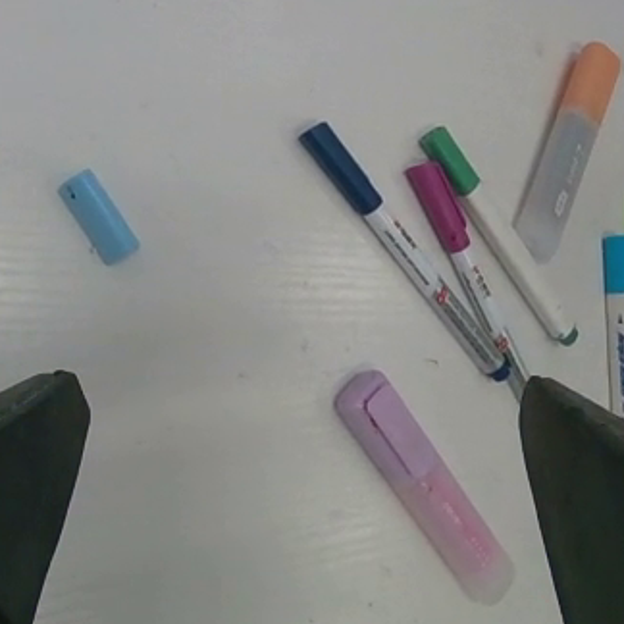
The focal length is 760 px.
(1) will need to grip the magenta pen seen at column 372, row 409, how wide is it
Write numbers in words.
Solution: Twenty-three millimetres.
(2) Tell which is farther away: the orange-capped highlighter seen at column 542, row 216 or the magenta pen seen at column 372, row 409.
Solution: The orange-capped highlighter.
(3) Between the magenta pen seen at column 372, row 409 and the blue cap seen at column 324, row 145, what's the distance? Write numbers in words.
Solution: One hundred two millimetres.
(4) What's the depth to the blue cap seen at column 324, row 145? Write numbers in words.
Solution: Two hundred eighty-nine millimetres.
